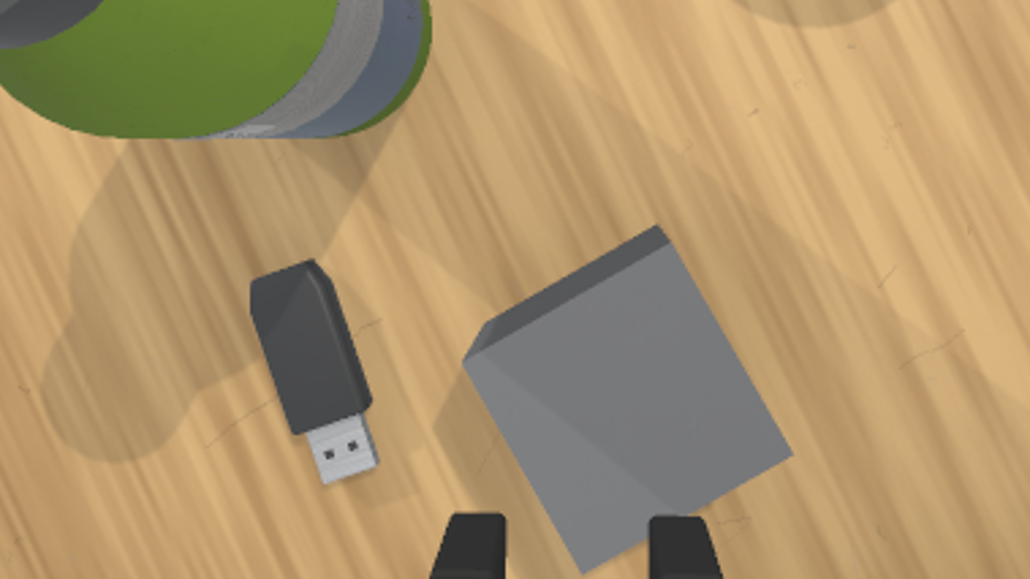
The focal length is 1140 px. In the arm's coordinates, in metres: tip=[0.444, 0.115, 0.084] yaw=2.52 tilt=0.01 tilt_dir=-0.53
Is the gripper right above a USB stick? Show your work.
USB stick: pixel (313, 368)
Going straight down, the gripper lands at: (582, 426)
Offset right in the picture ≈ -0.056 m
Offset up in the picture ≈ 0.003 m
Picture right, in the arm's axes = (cos(yaw), sin(yaw)) = (cos(2.52), sin(2.52)) = (-0.813, 0.582)
Picture up, in the arm's axes = (-sin(yaw), cos(yaw)) = (-0.582, -0.813)
Move = offset right × picture right + offset up × picture up = -0.056 × (-0.813, 0.582) + 0.003 × (-0.582, -0.813) = (0.044, -0.035) m
New position = tip + move = (0.444, 0.115) + (0.044, -0.035) = (0.488, 0.080) m
Length of the move = √(0.044² + (-0.035)²) = 0.056 m
Lined up (within 0.02 m)? 0.056 ≥ 0.02, so no
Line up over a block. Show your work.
Block: pixel (623, 398)
Going straight down, the gripper lands at: (582, 426)
Offset right in the picture ≈ 0.007 m
Offset up in the picture ≈ 0.005 m
Picture right, in the arm's axes = (cos(yaw), sin(yaw)) = (cos(2.52), sin(2.52)) = (-0.813, 0.582)
Picture up, in the arm's axes = (-sin(yaw), cos(yaw)) = (-0.582, -0.813)
Move = offset right × picture right + offset up × picture up = 0.007 × (-0.813, 0.582) + 0.005 × (-0.582, -0.813) = (-0.009, 0.000) m
New position = tip + move = (0.444, 0.115) + (-0.009, 0.000) = (0.435, 0.115) m
Length of the move = √((-0.009)² + 0.000²) = 0.009 m
Lined up before the move (within 0.02 m)? 0.009 < 0.02, so yes
